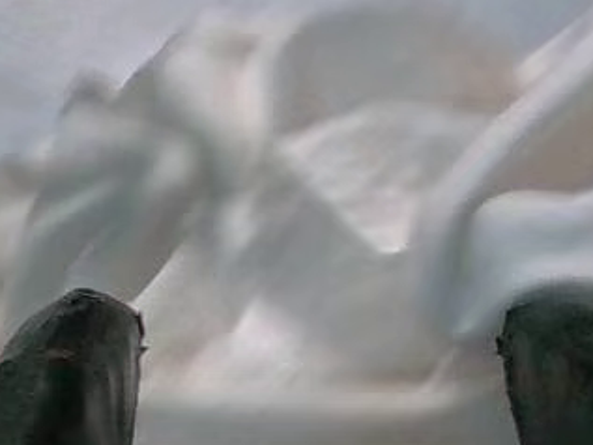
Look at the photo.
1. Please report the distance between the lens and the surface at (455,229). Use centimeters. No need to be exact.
11
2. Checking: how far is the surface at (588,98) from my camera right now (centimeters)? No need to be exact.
11
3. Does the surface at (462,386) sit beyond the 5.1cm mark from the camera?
Yes
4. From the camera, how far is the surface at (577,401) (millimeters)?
78
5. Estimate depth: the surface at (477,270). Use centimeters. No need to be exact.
11
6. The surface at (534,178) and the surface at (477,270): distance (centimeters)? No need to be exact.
2
